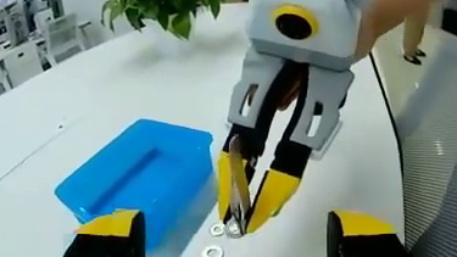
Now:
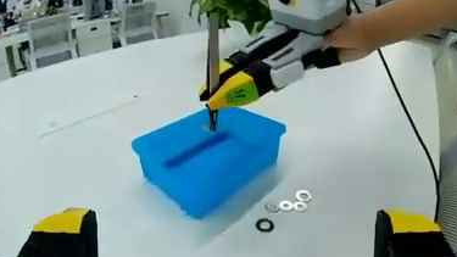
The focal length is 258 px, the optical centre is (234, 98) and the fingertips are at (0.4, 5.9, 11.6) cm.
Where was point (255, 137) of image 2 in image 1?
[183, 150]
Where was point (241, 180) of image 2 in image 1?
[181, 204]
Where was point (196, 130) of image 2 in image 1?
[120, 158]
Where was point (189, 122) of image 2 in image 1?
[110, 151]
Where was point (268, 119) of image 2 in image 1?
[192, 130]
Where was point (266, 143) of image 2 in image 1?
[196, 155]
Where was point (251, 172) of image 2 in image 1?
[189, 191]
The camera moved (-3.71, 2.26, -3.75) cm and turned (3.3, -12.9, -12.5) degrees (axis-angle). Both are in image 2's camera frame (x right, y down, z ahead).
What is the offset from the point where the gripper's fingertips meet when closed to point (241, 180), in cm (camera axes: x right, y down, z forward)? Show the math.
In image 1: (181, 204)
Lens distortion: too large to triangulate
Depth by eye ≈ 29.2 cm
Right of the camera ≈ 0.9 cm
Down from the camera ≈ 9.7 cm
From the fingertips = (right, down, depth) − fingertips = (0.9, 9.7, 29.2) − (0.4, 5.9, 11.6) = (0.5, 3.8, 17.6) cm
Between the fingers? no
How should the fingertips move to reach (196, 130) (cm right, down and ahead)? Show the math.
In image 1: (120, 158)
Lens distortion: too large to triangulate
Depth by eye ≈ 36.7 cm
Right of the camera = (x − centre x) × depth / focal length = (196 − 234) × 36.7 / 258 = -5.4 cm
Down from the camera = (y − centre y) × depth / focal length = (130 − 98) × 36.7 / 258 = 4.6 cm
From the fingertips = (right, down, depth) − fingertips = (-5.4, 4.6, 36.7) − (0.4, 5.9, 11.6) = (-5.8, -1.3, 25.1) cm
Between the fingers? no
